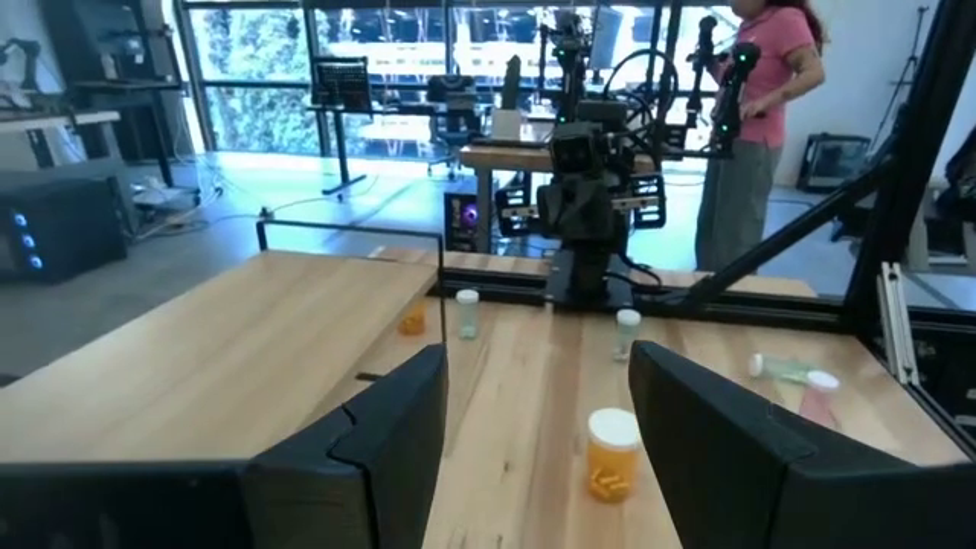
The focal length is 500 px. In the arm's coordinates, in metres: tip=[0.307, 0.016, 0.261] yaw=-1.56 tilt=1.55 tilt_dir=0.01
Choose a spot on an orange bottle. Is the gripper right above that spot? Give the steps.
Orange bottle: at (613, 452)
Going straight down, the gripper lands: below the image
Offset right in the image ≈ 0.089 m
Offset up in the image ≈ 0.216 m
Image right, in the arm's axes = (cos(yaw), sin(yaw)) = (cos(-1.56), sin(-1.56)) = (0.011, -1.000)
Image up, in the arm's axes = (-sin(yaw), cos(yaw)) = (1.000, 0.011)
Move = offset right · image right + offset up · image up = 0.089 · (0.011, -1.000) + 0.216 · (1.000, 0.011) = (0.217, -0.087) m
Goal = tip + move = (0.307, 0.016) + (0.217, -0.087) = (0.524, -0.071) m
Distance to move = √(0.217² + (-0.087)²) = 0.234 m
Lined up (within 0.02 m)? 0.234 ≥ 0.02, so no
